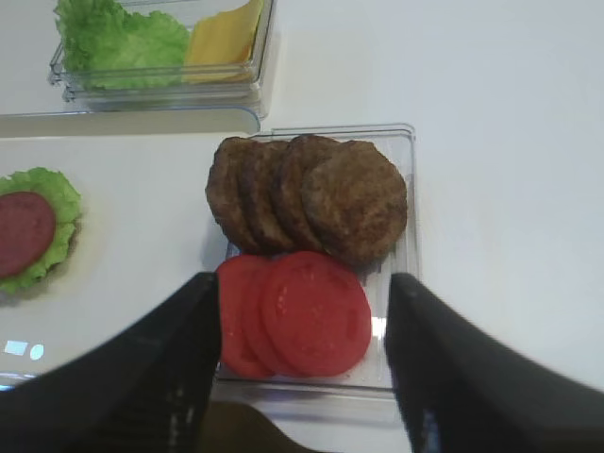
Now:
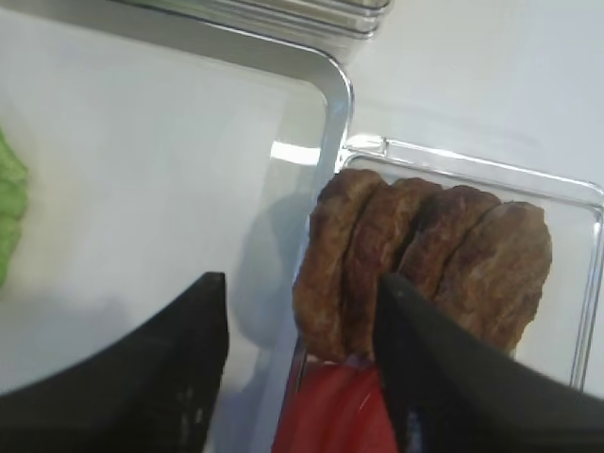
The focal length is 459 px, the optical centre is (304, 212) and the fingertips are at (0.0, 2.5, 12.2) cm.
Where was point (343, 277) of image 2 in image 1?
[238, 185]
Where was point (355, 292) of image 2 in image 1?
[246, 192]
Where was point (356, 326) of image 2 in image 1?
[248, 210]
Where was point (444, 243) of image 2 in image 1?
[297, 158]
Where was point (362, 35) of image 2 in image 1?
[253, 84]
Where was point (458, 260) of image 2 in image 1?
[309, 167]
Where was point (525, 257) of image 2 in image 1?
[372, 174]
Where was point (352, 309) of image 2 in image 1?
[244, 200]
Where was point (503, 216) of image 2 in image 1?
[339, 145]
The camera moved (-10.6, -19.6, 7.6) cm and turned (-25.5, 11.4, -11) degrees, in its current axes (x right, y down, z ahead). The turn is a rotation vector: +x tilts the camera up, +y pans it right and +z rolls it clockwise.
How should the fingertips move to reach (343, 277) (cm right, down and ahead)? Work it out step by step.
Match in image 1: (238, 185)
Lens distortion: small
Without the rotation = (238, 185) rotated by (25.5, -11.4, 11) degrees = (152, -74)
Shift in y = -74 - 277 = -351 px
Pixels from centre = -74 - 212 = -286 px
Depth = (focal length * move down - pixels from centre * move ahead) / shift = (459 * (-19.6) - (-286) * 7.6) / (-351) = (-8996.4 - (-2173.6)) / (-351) = -6822.8 / (-351) = 19.4 cm
Right of the camera = (x - centre x) * depth / focal length = (343 - 304) * 19.4 / 459 = 1.6 cm
Down from the camera = (y - centre y) * depth / focal length = (277 - 212) * 19.4 / 459 = 2.7 cm
From the fingertips = (right, down, depth) - fingertips = (1.6, 2.7, 19.4) - (0.0, 2.5, 12.2) = (1.6, 0.2, 7.2) cm
Would closing now pinch that exact spot? no
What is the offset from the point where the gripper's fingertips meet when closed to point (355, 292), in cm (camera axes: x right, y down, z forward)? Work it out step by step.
Match in image 1: (246, 192)
Lens distortion: small
Without the rotation = (246, 192) rotated by (25.5, -11.4, 11) degrees = (161, -62)
Shift in y = -62 - 292 = -354 px
Pixels from centre = -62 - 212 = -274 px
Depth = (focal length * move down - pixels from centre * move ahead) / shift = (459 * (-19.6) - (-274) * 7.6) / (-354) = (-8996.4 - (-2082.4)) / (-354) = -6914 / (-354) = 19.5 cm
Right of the camera = (x - centre x) * depth / focal length = (355 - 304) * 19.5 / 459 = 2.2 cm
Down from the camera = (y - centre y) * depth / focal length = (292 - 212) * 19.5 / 459 = 3.4 cm
From the fingertips = (right, down, depth) - fingertips = (2.2, 3.4, 19.5) - (0.0, 2.5, 12.2) = (2.2, 0.9, 7.3) cm
Would closing now pinch that exact spot? no
